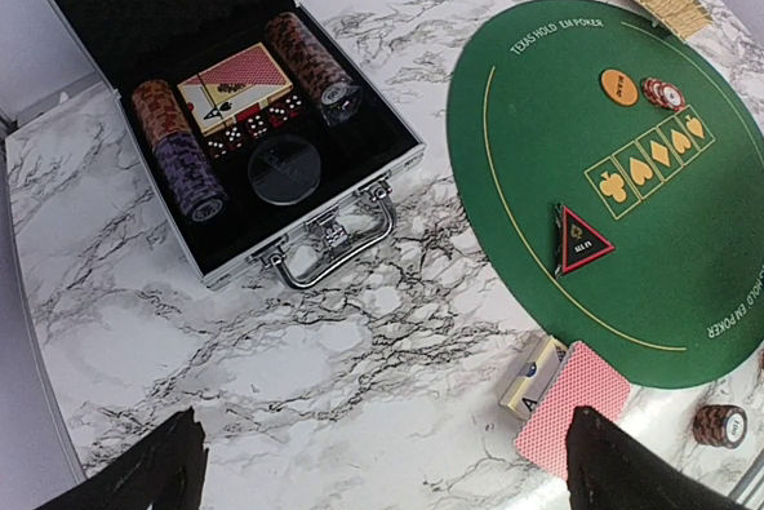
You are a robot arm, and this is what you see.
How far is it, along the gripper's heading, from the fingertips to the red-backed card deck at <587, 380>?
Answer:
Still 14cm.
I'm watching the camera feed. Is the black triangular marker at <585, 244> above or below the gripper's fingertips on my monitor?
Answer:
The black triangular marker at <585, 244> appears above the gripper's fingertips in the image.
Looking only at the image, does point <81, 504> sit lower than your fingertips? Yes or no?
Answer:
Yes.
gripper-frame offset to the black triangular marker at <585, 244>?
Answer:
It's 18cm to the right, 8cm down and 24cm forward.
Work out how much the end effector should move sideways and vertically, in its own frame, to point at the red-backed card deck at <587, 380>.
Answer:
Aligning the claw with the red-backed card deck at <587, 380> in the gripper's own frame takes 15cm to the right and 14cm down.
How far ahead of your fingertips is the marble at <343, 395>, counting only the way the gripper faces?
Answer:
Estimated 16cm.
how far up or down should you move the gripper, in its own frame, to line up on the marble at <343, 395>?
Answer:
The gripper's vertical error to the marble at <343, 395>, expressed in its own frame, is 16cm down.
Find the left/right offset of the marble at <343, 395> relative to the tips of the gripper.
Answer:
Estimate: 3cm to the left.
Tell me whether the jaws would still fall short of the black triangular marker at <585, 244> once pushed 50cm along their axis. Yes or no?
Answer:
no
